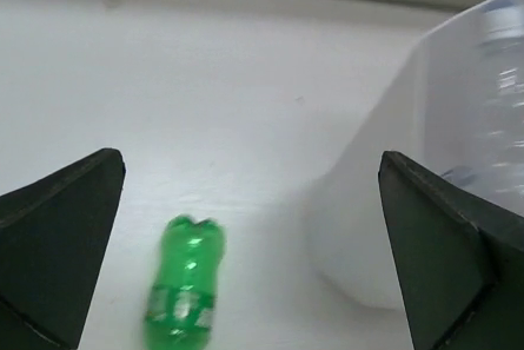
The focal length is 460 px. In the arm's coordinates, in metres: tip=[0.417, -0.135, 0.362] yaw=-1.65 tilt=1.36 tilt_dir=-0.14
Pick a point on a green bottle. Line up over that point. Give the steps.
Green bottle: at (184, 291)
Going straight down, the gripper lands at: (173, 273)
Error right in the picture: about 0.010 m
Error up in the picture: about -0.015 m
Picture right, in the arm's axes = (cos(yaw), sin(yaw)) = (cos(-1.65), sin(-1.65)) = (-0.079, -0.997)
Picture up, in the arm's axes = (-sin(yaw), cos(yaw)) = (0.997, -0.079)
Move = error right * picture right + error up * picture up = 0.010 * (-0.079, -0.997) + (-0.015) * (0.997, -0.079) = (-0.016, -0.009) m
Target = tip + move = (0.417, -0.135) + (-0.016, -0.009) = (0.401, -0.144) m
Distance to move = sqrt((-0.016)^2 + (-0.009)^2) = 0.018 m
Lined up already (within 0.02 m)? 0.018 < 0.02, so yes
